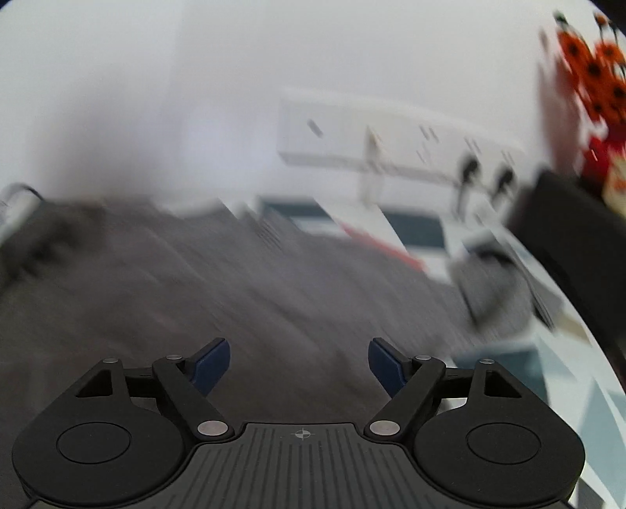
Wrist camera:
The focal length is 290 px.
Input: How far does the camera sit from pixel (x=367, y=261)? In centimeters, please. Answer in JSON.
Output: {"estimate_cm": 31.6}
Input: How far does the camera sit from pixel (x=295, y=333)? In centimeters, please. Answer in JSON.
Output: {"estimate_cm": 23.3}
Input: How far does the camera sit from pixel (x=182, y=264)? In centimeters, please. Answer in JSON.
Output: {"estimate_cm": 28.5}
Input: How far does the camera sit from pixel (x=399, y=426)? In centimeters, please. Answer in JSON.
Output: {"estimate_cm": 5.5}
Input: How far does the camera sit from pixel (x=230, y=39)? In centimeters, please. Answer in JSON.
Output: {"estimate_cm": 28.0}
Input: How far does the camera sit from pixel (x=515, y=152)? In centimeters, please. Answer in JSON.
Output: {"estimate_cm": 37.9}
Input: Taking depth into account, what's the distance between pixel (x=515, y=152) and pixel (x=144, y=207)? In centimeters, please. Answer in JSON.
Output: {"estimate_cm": 62.2}
